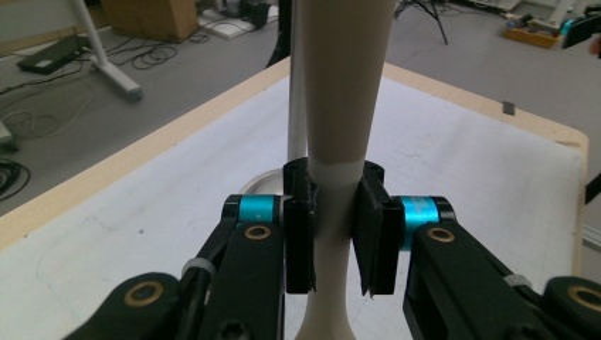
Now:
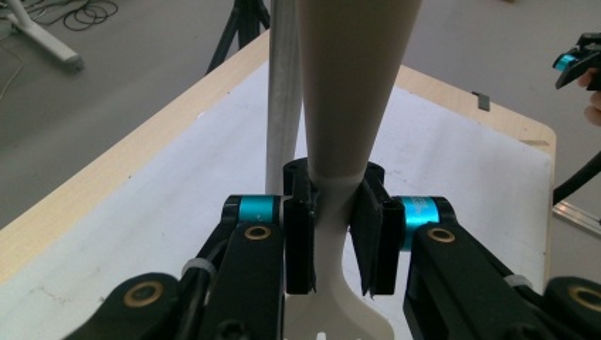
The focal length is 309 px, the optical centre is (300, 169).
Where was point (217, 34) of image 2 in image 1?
hidden
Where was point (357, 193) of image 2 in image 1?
on the gripper
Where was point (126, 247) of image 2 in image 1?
[167, 195]
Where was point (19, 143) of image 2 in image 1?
[82, 157]
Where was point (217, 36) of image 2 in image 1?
hidden
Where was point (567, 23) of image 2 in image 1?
out of view
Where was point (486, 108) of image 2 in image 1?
[511, 112]
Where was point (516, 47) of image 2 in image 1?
[555, 88]
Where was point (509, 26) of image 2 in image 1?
[546, 69]
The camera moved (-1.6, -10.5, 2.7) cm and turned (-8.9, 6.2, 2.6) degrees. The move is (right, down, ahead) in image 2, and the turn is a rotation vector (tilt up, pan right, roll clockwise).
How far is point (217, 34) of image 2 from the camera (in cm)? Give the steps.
Match in image 1: hidden, so can't triangulate
Depth ≈ 171.0 cm
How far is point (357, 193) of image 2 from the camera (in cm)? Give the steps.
Match in image 1: it moves with the camera, so can't triangulate
Depth ≈ 9.2 cm
